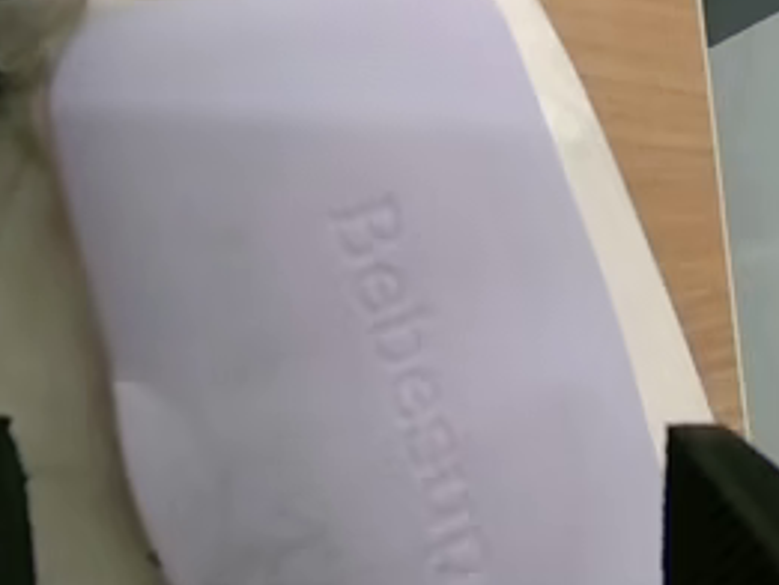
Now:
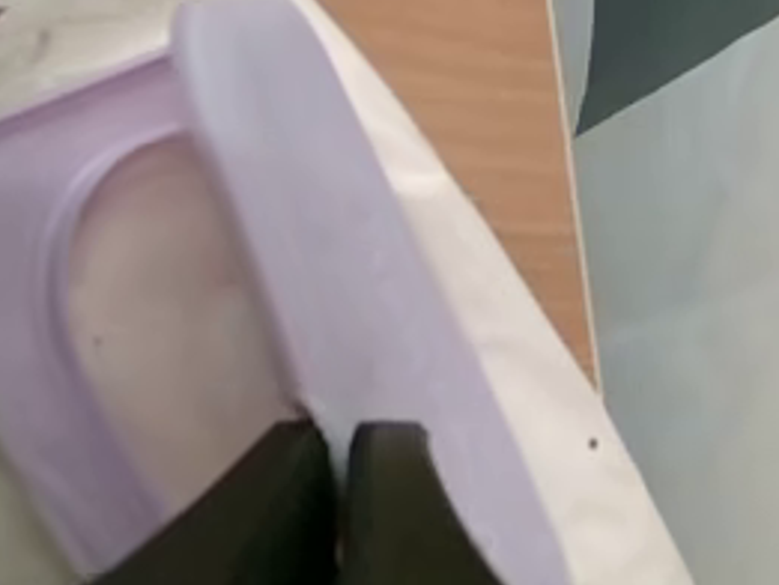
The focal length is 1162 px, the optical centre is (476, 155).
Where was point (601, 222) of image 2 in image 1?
[730, 140]
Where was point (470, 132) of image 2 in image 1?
[611, 44]
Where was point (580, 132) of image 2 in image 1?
[712, 45]
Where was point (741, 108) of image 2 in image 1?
out of view
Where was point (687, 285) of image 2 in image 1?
out of view
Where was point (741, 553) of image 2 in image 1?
out of view
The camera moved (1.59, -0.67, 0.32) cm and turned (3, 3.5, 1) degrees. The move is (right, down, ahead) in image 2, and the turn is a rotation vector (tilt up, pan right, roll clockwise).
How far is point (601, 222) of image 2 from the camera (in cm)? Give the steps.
Match in image 1: (730, 140)
Lens distortion: small
Without the rotation = (730, 140) rotated by (-3, -3.5, -1) degrees = (657, 197)
Parallax in x = 657 − 601 = 56 px
Pixels from centre = 657 − 476 = 181 px
Depth = (focal length × move right − pixels from centre × move ahead) / parallax = (1162 × 1.59 − 181 × 0.32) / 56 = (1847.58 − 57.92) / 56 = 1789.66 / 56 = 32.0 cm
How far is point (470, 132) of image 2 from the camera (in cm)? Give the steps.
Match in image 1: (611, 44)
Lens distortion: small
Without the rotation = (611, 44) rotated by (-3, -3.5, -1) degrees = (538, 104)
Parallax in x = 538 − 470 = 68 px
Pixels from centre = 538 − 476 = 62 px
Depth = (focal length × move right − pixels from centre × move ahead) / parallax = (1162 × 1.59 − 62 × 0.32) / 68 = (1847.58 − 19.84) / 68 = 1827.74 / 68 = 26.9 cm
